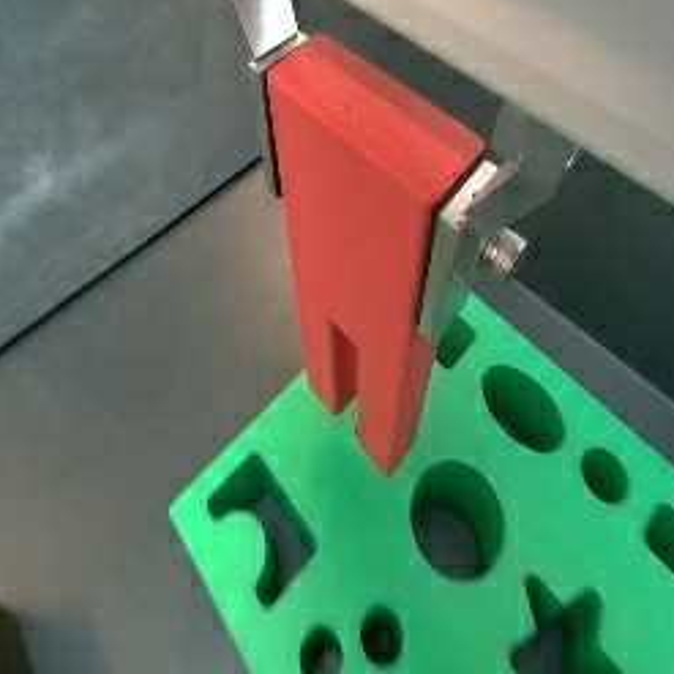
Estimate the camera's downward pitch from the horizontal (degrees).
Roughly 54 deg

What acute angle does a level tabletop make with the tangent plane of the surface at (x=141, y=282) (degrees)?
Roughly 0 deg

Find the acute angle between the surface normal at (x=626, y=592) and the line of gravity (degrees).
Roughly 0 deg

